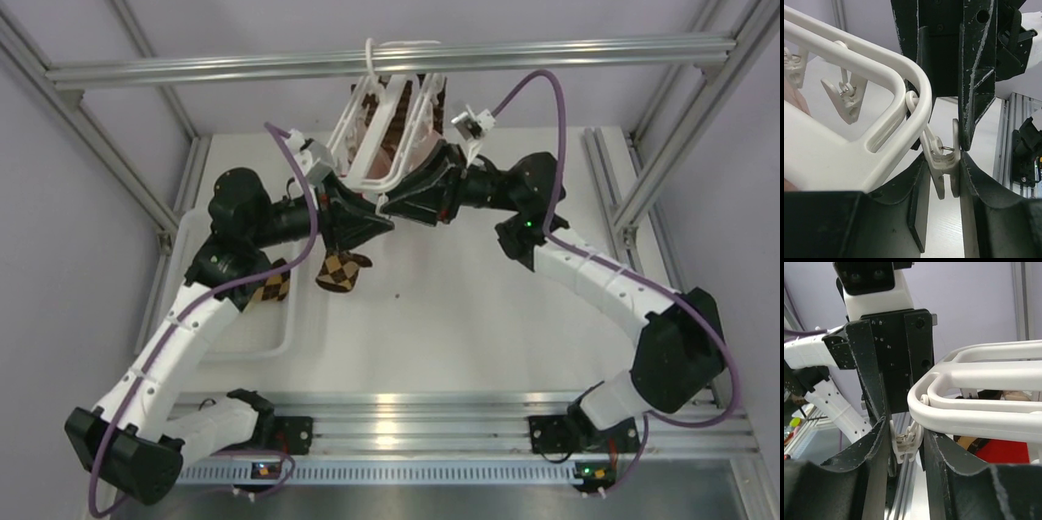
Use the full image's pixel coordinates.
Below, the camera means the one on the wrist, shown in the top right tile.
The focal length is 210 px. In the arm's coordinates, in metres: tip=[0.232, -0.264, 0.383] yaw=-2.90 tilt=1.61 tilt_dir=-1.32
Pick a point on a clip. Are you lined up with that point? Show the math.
Clip: pixel (945, 169)
Going straight down, the gripper lands at: (943, 156)
Offset right in the picture: about -0.001 m
Offset up in the picture: about -0.021 m
Picture right, in the arm's axes = (cos(yaw), sin(yaw)) = (cos(-2.90), sin(-2.90)) = (-0.971, -0.239)
Picture up, in the arm's axes = (-sin(yaw), cos(yaw)) = (0.239, -0.971)
Move = offset right * picture right + offset up * picture up = -0.001 * (-0.971, -0.239) + (-0.021) * (0.239, -0.971) = (-0.004, 0.021) m
New position = tip + move = (0.232, -0.264) + (-0.004, 0.021) = (0.228, -0.243) m
Length of the move = sqrt((-0.004)^2 + 0.021^2) = 0.021 m
Lined up (within 0.02 m)? 0.021 >= 0.02, so no
